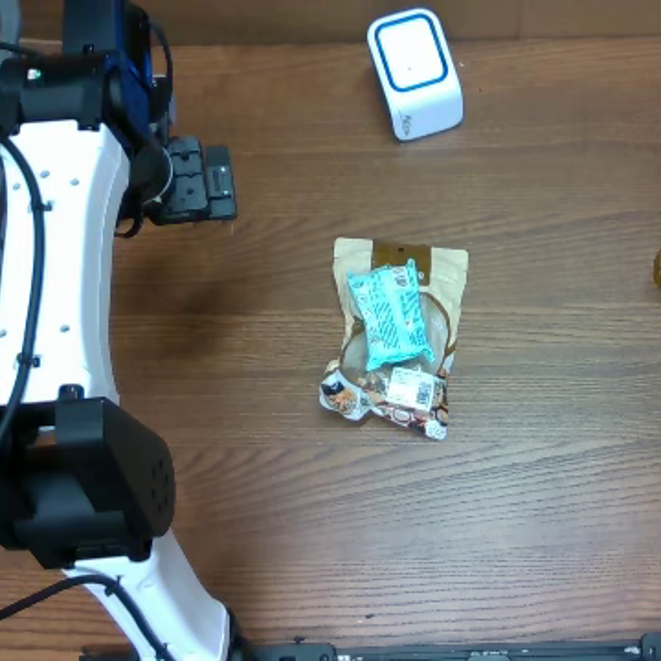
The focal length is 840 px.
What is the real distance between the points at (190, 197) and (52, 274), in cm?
24.2
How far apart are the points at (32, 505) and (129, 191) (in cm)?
26.7
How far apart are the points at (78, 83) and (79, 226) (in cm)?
9.8
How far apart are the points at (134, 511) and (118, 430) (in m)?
0.06
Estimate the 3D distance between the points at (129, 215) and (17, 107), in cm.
18.7
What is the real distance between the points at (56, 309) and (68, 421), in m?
0.07
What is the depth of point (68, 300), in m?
0.47
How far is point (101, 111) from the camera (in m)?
0.51
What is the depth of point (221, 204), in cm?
72.1
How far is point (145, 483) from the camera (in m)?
0.49
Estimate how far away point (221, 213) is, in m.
0.72
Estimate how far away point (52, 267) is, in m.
0.47
